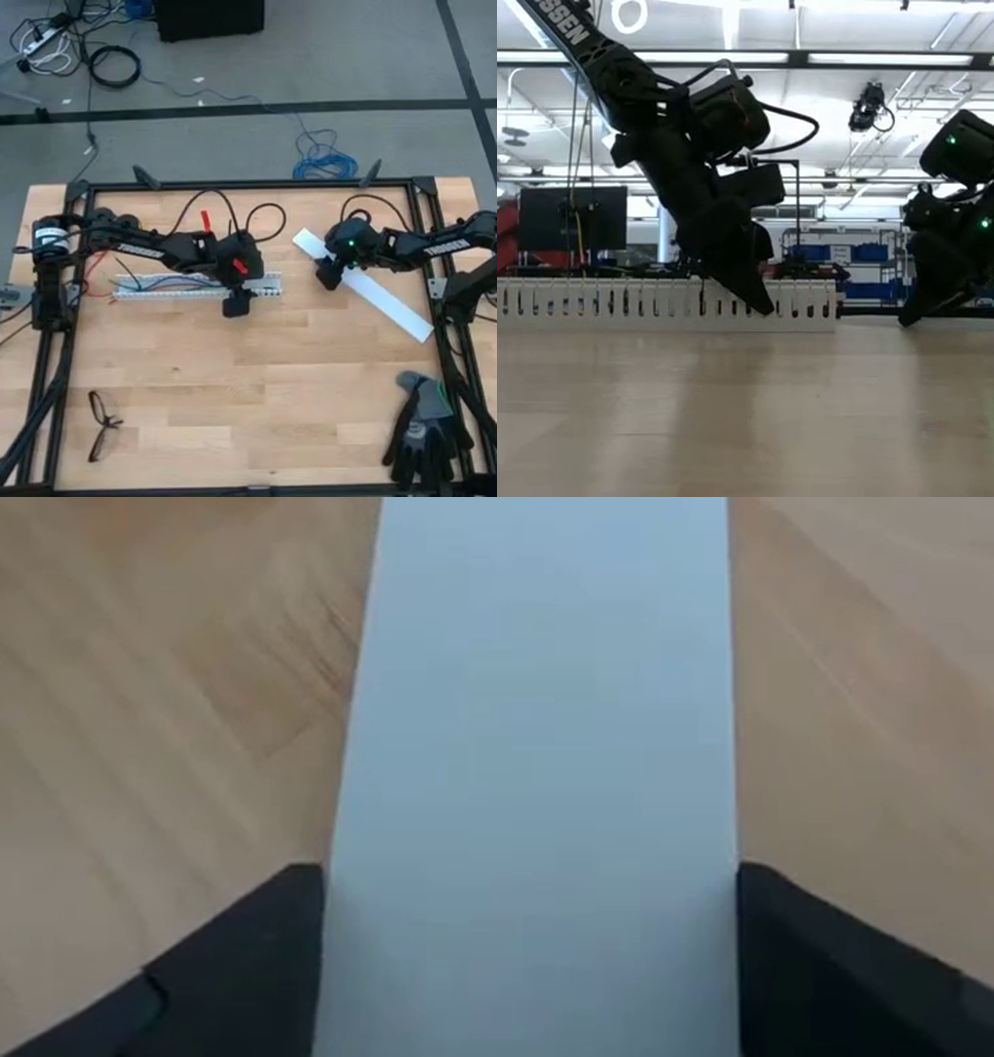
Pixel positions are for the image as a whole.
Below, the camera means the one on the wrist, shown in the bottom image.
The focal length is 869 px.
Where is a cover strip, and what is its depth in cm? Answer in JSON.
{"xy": [540, 784], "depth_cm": 11.0}
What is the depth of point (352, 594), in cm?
11.8
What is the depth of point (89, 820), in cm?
11.0
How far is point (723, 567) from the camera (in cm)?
11.6
